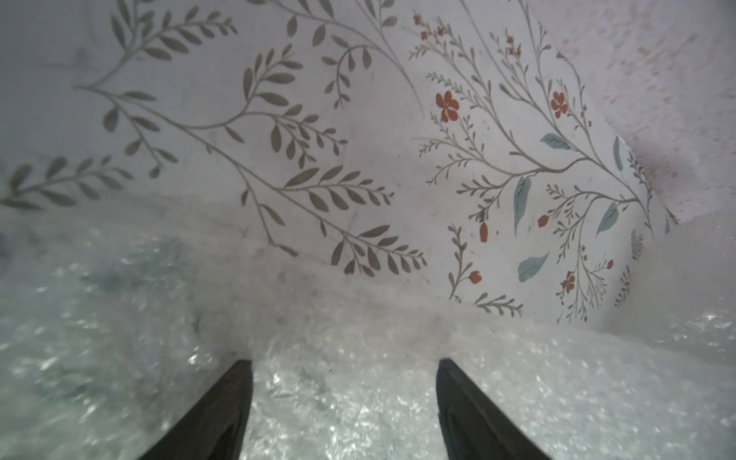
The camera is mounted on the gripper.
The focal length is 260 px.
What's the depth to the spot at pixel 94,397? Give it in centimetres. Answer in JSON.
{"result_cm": 7.8}
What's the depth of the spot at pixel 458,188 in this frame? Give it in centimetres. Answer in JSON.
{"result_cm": 12.9}
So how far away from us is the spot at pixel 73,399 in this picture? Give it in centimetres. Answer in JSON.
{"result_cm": 7.6}
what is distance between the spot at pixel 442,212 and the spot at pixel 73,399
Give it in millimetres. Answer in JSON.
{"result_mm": 148}
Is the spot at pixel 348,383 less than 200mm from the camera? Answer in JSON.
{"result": true}
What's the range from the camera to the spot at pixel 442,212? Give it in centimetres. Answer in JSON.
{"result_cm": 12.6}
